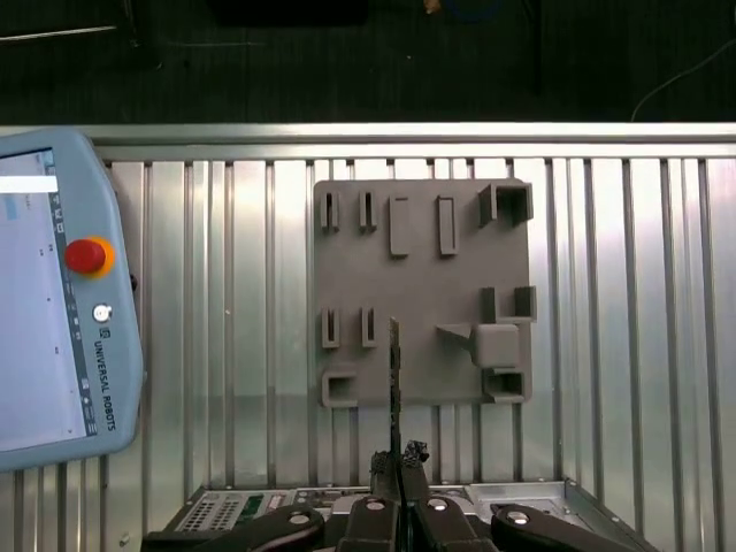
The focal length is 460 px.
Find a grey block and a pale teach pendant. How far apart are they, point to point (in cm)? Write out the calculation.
Grey block: at (420, 293), depth ≈ 43.8 cm
Pale teach pendant: at (58, 299), depth ≈ 40.1 cm
Gap across the image ≈ 32.6 cm
Depth gap = 43.8 − 40.1 = 3.7 cm
Total distance = √(gap across the image² + depth gap²) = √(32.6² + 3.7²) = 32.8 cm
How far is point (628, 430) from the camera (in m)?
0.443
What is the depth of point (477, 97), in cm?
127.3
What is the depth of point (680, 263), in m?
0.453
